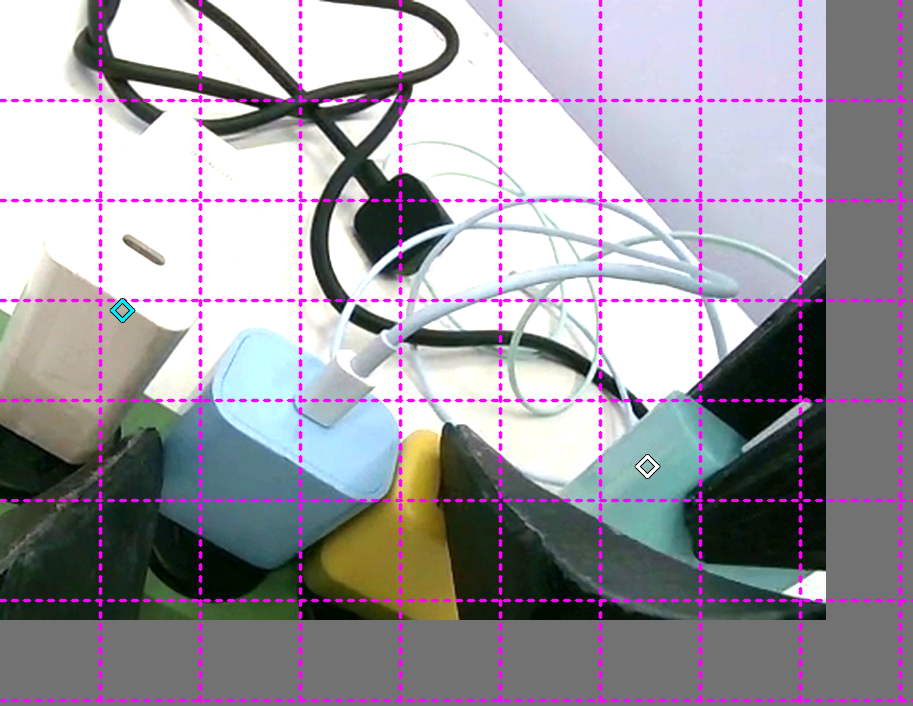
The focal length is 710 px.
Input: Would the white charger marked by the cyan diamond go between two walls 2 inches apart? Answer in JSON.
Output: {"estimate": true}
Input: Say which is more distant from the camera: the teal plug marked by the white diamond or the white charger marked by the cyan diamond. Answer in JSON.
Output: {"estimate": "teal plug"}
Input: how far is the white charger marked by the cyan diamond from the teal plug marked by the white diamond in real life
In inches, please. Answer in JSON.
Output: {"estimate_in": 4.2}
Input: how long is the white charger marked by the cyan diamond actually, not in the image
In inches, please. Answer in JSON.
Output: {"estimate_in": 3.0}
